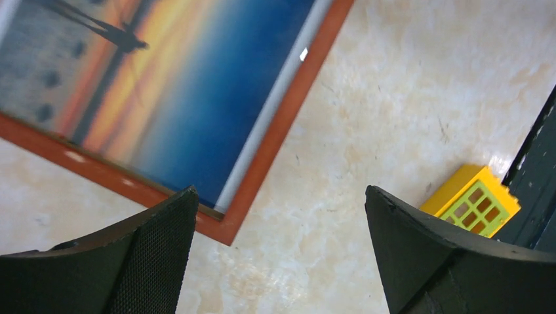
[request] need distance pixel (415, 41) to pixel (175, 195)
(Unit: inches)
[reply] 12
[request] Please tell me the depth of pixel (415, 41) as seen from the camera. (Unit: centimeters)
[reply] 32
